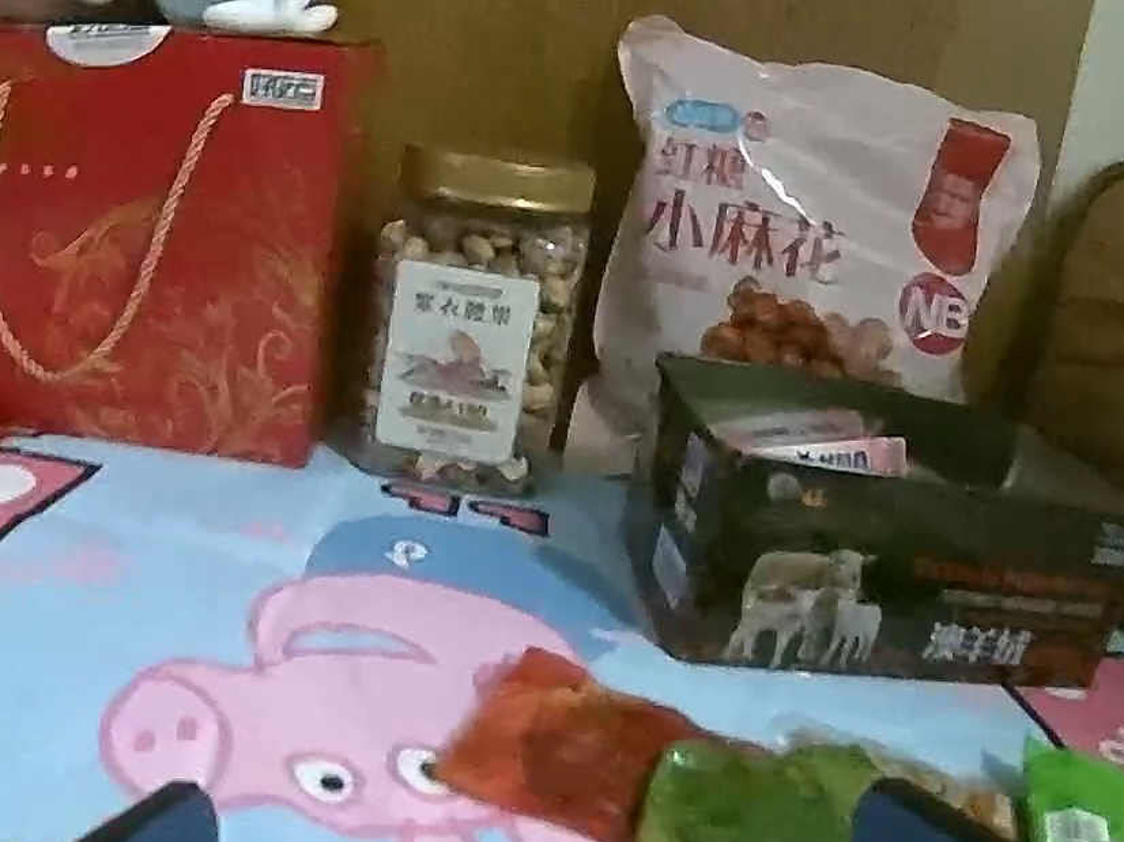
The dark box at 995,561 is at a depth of 14.1 in.
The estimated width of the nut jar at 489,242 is 3.5 in.
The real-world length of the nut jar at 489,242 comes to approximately 5.9 in.
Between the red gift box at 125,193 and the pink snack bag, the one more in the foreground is the red gift box.
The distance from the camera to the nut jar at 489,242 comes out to 16.7 in.
